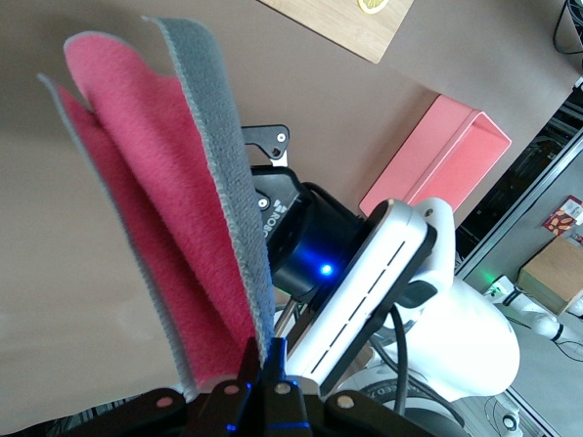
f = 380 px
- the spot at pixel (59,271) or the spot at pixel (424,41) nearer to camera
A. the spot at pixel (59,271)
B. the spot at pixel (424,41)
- A
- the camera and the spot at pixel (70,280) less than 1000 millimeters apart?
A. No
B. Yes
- B
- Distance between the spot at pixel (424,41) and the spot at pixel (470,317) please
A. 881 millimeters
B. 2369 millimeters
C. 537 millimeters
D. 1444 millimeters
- C
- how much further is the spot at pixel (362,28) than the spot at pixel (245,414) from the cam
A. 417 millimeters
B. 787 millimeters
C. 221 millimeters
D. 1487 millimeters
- A
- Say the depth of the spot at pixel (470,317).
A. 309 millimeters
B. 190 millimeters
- A
